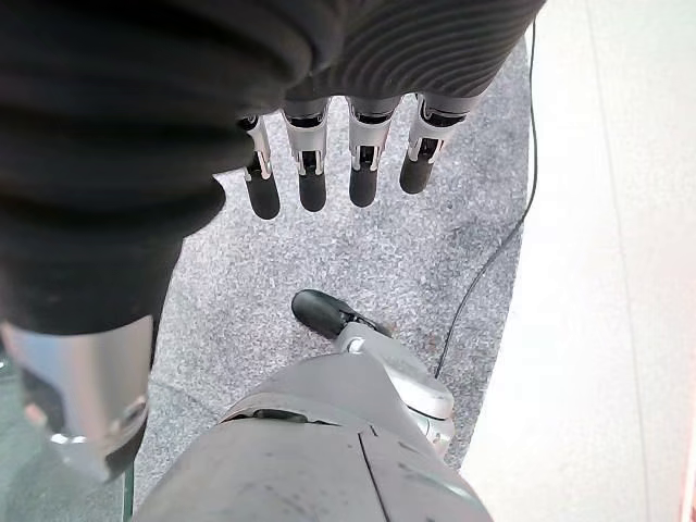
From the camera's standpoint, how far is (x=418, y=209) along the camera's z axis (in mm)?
686

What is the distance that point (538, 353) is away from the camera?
2.189 feet

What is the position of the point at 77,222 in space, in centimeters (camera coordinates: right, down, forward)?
(-3.8, -0.8, 5.0)

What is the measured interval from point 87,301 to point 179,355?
618 millimetres

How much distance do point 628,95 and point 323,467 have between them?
1053 millimetres

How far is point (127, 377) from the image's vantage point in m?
0.083

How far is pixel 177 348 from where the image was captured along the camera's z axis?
2.038 feet

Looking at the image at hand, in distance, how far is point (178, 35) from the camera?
4.6cm

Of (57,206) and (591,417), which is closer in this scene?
(57,206)

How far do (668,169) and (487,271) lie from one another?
1.607 ft

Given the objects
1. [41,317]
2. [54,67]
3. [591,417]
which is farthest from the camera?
[591,417]

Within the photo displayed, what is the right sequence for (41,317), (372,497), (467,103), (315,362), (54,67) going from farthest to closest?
(315,362), (467,103), (372,497), (41,317), (54,67)

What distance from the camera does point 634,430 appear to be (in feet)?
2.170

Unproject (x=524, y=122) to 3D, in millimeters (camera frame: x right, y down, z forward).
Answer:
(406, -334, 732)

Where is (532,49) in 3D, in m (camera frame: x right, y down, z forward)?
(0.441, -0.511, 0.762)

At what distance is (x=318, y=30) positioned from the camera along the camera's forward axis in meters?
0.063

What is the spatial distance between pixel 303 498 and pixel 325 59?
101 millimetres

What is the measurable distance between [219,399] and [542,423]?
0.603 metres

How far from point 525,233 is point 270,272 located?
0.519 m

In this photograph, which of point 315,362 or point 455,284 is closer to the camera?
point 315,362

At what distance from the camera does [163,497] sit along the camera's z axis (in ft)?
0.285

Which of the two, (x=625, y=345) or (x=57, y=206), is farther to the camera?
(x=625, y=345)

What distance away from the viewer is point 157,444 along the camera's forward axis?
1.973 ft
